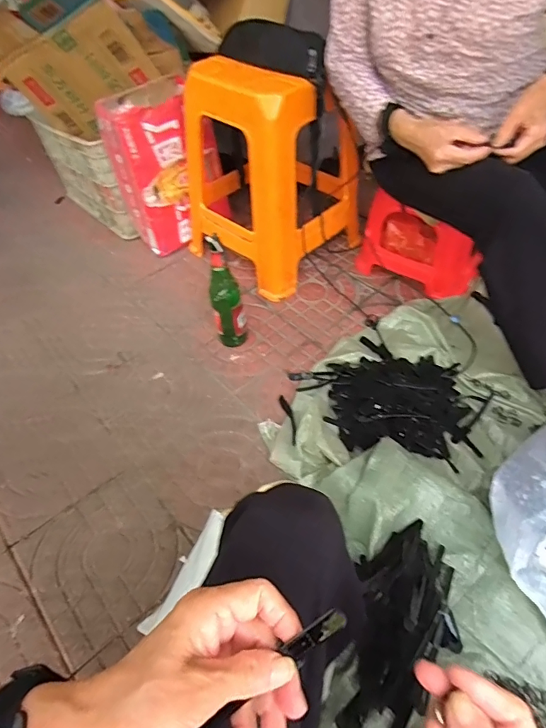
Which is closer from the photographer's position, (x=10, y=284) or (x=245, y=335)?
(x=245, y=335)

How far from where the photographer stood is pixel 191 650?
0.794 ft

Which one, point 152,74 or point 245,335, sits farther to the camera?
point 152,74

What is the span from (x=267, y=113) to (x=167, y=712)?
3.052 ft

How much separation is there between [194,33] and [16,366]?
914 millimetres

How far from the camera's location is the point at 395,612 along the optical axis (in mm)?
664

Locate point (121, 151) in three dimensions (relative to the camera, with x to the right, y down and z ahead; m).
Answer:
(-0.368, -0.516, 1.103)

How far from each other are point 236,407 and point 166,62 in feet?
3.018

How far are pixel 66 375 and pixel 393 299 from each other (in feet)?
2.653

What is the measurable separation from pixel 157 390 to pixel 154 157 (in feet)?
1.921

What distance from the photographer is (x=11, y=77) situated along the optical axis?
1196 mm

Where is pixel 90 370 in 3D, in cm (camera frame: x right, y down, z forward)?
(-41.8, 1.5, 104.0)

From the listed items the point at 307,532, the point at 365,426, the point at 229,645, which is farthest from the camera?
the point at 365,426

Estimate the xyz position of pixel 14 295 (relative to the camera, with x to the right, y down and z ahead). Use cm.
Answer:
(-77.1, -20.4, 135.4)

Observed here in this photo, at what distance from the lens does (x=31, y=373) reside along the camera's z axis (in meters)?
1.046

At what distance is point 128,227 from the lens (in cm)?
136.9

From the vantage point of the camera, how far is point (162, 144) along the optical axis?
112.0cm

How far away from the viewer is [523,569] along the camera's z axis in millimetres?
625

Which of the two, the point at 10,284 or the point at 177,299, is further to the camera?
the point at 10,284

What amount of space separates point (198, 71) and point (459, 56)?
524mm

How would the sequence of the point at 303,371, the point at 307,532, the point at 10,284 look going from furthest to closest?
1. the point at 10,284
2. the point at 303,371
3. the point at 307,532

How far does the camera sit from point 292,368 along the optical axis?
1.030 meters

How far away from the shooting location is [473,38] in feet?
2.373
